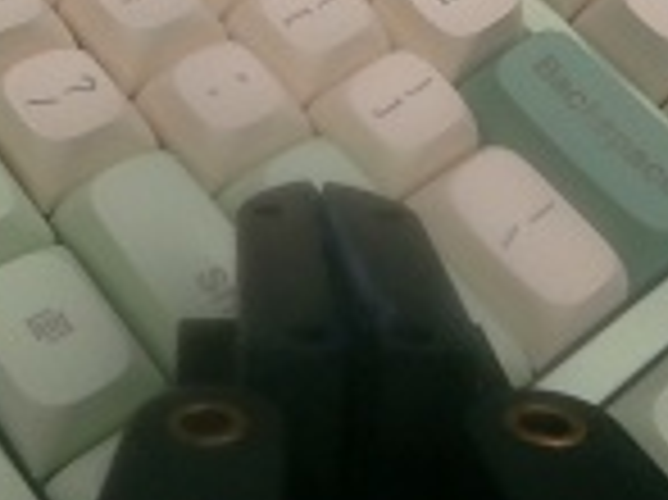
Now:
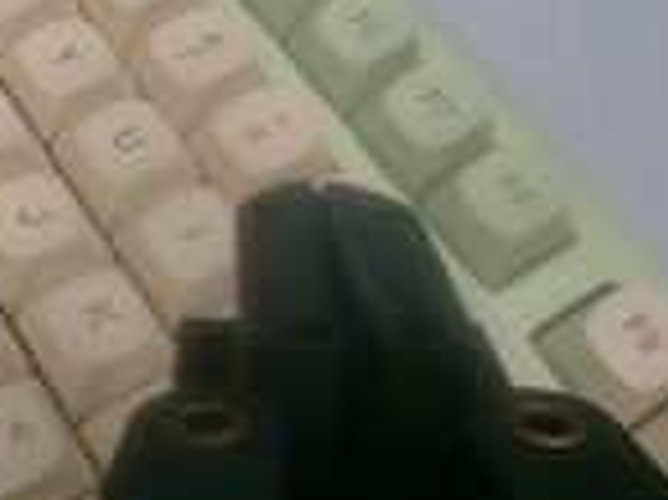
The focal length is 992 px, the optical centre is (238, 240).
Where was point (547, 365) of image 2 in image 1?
out of view
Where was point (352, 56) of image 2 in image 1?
out of view
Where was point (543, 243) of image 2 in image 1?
out of view
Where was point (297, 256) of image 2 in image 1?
on the gripper
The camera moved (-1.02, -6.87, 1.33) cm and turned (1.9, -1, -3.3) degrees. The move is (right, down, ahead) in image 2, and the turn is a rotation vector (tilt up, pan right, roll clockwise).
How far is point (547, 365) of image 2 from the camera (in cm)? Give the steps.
Same point in image 1: out of view, so can't triangulate
Depth ≈ 14.6 cm
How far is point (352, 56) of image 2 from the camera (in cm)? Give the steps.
Same point in image 1: out of view, so can't triangulate
Depth ≈ 16.2 cm
